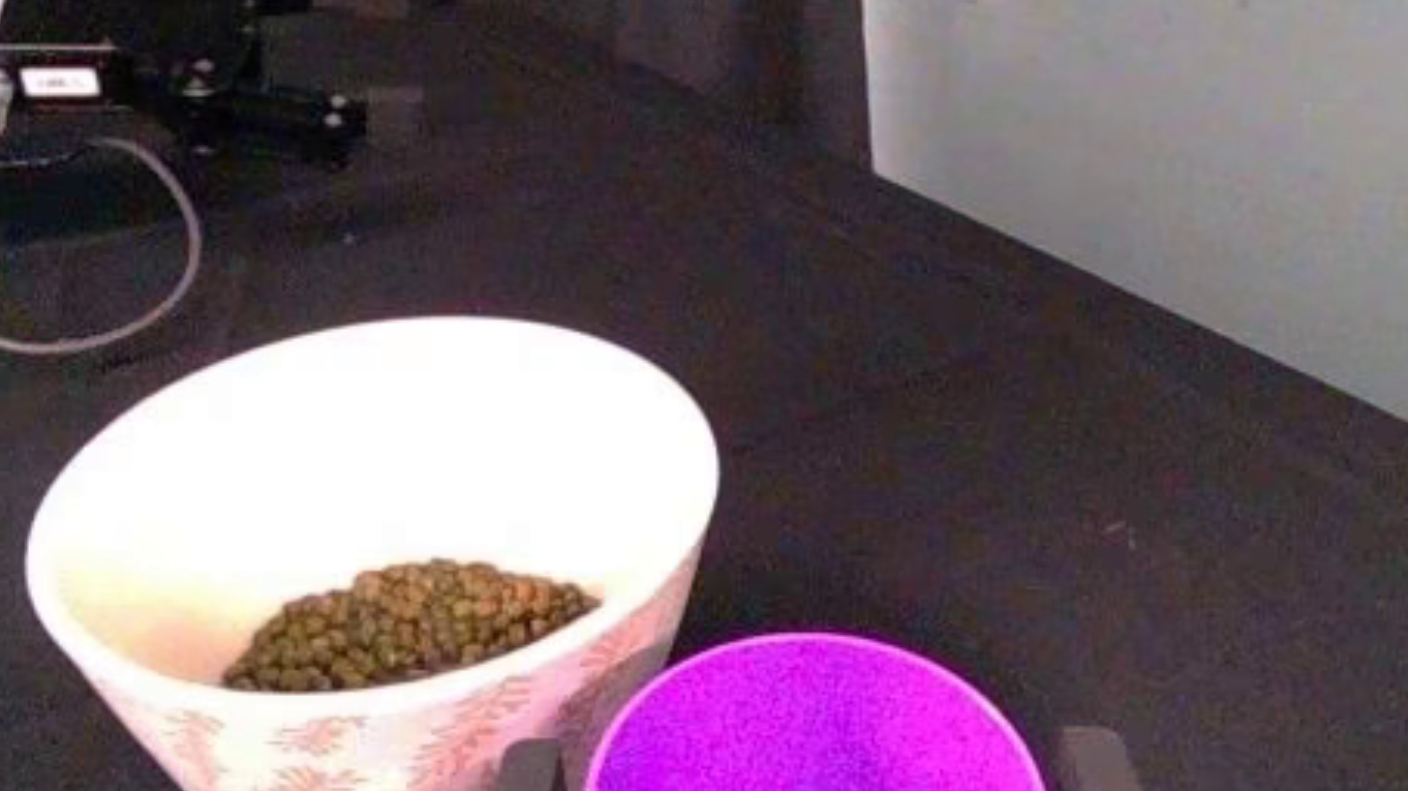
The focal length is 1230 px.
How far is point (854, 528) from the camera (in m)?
0.359
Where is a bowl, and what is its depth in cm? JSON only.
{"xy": [317, 460], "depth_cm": 29.8}
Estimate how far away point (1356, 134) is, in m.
0.687
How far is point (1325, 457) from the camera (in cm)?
37.8
